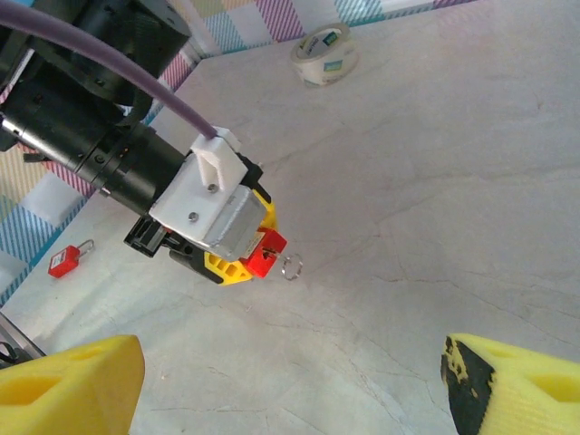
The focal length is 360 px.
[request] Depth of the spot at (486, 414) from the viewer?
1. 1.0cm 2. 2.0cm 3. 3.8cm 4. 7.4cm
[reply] 4.
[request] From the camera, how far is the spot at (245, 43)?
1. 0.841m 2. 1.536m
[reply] 1.
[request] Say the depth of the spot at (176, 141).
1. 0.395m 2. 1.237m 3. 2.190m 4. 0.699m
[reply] 4.
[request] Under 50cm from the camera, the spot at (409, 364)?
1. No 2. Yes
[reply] 2.
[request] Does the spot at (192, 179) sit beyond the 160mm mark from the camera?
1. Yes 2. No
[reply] 1.
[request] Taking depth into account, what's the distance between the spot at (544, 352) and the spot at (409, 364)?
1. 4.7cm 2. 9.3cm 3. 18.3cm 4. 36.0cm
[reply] 2.
